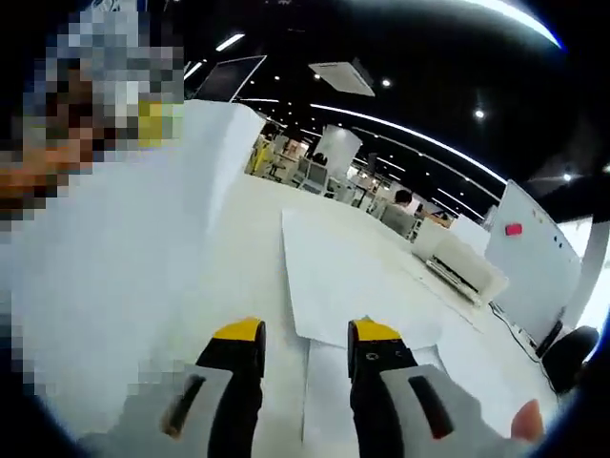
Prompt: ok so pixel (x=296, y=179) and the counter at pixel (x=238, y=277), which one is further away from the camera in this shot
Response: pixel (x=296, y=179)

Prompt: Pick the farther one: pixel (x=296, y=263) or pixel (x=366, y=112).
Response: pixel (x=366, y=112)

Prompt: Is pixel (x=306, y=134) less than 12m out from the lens? Yes or no?
Response: Yes

Prompt: How far does the camera sit from pixel (x=349, y=268)? Give it in metres.
Response: 0.283

Prompt: how about pixel (x=426, y=92), is it farther than 1m from the camera
Yes or no?
Response: Yes

Prompt: What's the camera depth reading for pixel (x=396, y=343)? Give it in metres.
Response: 0.076

